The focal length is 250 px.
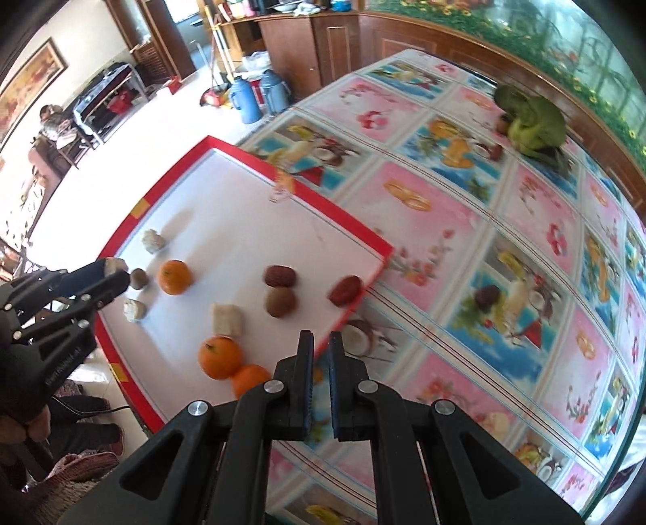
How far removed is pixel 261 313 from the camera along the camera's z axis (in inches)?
8.12

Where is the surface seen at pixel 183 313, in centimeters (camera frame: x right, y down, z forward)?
(-13.0, 3.8, 21.0)

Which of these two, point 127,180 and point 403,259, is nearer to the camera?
point 403,259

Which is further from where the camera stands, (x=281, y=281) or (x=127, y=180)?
(x=127, y=180)

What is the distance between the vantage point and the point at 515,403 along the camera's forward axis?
0.508 ft

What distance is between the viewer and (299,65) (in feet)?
3.613

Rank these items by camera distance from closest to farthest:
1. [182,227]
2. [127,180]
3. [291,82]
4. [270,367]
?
[270,367] → [182,227] → [291,82] → [127,180]

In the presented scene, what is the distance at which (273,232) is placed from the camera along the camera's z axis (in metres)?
0.232

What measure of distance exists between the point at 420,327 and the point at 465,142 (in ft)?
0.850

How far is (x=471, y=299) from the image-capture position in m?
0.197

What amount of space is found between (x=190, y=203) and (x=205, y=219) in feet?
0.118

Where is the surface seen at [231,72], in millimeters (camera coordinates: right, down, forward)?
(-706, -1594, 1411)

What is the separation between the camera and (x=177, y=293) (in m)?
0.203

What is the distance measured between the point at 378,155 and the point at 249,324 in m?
0.230

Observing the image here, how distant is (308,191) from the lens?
215 millimetres

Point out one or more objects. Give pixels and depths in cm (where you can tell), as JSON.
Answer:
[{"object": "dark fruit", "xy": [487, 295], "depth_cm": 19.2}, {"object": "green leafy vegetable", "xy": [533, 121]}, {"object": "table", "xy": [464, 226], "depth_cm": 22.1}]

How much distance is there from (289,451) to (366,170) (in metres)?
0.287

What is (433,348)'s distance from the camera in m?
0.187
